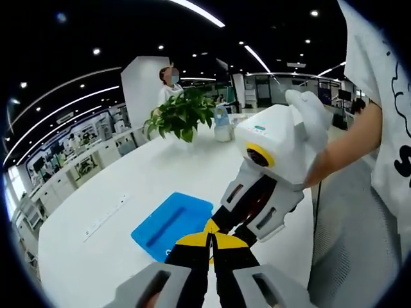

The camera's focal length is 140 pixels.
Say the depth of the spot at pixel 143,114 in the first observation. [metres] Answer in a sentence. The camera sees the spot at pixel 143,114 in the first observation at a depth of 2.60 m.
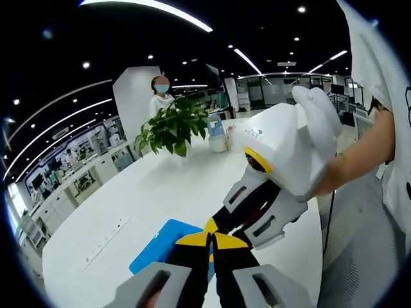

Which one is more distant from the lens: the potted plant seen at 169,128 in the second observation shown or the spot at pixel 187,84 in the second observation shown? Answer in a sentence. Of the potted plant seen at 169,128 in the second observation shown and the spot at pixel 187,84 in the second observation shown, the camera is farther from the spot at pixel 187,84 in the second observation shown.
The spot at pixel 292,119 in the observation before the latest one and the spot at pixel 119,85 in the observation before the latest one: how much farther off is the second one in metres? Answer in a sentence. The spot at pixel 119,85 in the observation before the latest one is more remote from the camera than the spot at pixel 292,119 in the observation before the latest one by 2.78 m.
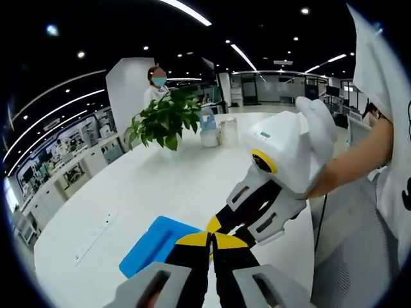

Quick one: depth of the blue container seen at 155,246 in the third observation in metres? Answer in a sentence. From the lens, the blue container seen at 155,246 in the third observation is about 0.25 m away.
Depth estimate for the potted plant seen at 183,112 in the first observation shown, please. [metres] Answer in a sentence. Judging by eye, the potted plant seen at 183,112 in the first observation shown is 0.55 m from the camera.
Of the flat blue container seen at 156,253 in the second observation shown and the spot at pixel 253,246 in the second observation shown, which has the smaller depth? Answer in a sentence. Between the flat blue container seen at 156,253 in the second observation shown and the spot at pixel 253,246 in the second observation shown, the one that comes first in depth is the spot at pixel 253,246 in the second observation shown.
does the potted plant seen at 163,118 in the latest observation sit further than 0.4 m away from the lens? yes
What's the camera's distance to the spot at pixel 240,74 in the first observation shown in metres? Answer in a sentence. Along the camera's viewing axis, the spot at pixel 240,74 in the first observation shown is 4.82 m out.
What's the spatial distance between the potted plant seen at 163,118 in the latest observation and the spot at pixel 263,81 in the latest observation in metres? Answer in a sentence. Taking depth into account, the potted plant seen at 163,118 in the latest observation and the spot at pixel 263,81 in the latest observation are 5.89 m apart.
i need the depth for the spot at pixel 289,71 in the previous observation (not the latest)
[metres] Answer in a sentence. The spot at pixel 289,71 in the previous observation (not the latest) is at a depth of 4.05 m.
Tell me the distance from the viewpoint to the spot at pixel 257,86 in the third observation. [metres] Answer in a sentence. Seen from the camera, the spot at pixel 257,86 in the third observation lies at a depth of 4.87 m.
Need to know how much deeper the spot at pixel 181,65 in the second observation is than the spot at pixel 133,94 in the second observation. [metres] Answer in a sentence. The depth of the spot at pixel 181,65 in the second observation exceeds that of the spot at pixel 133,94 in the second observation by 0.99 m.
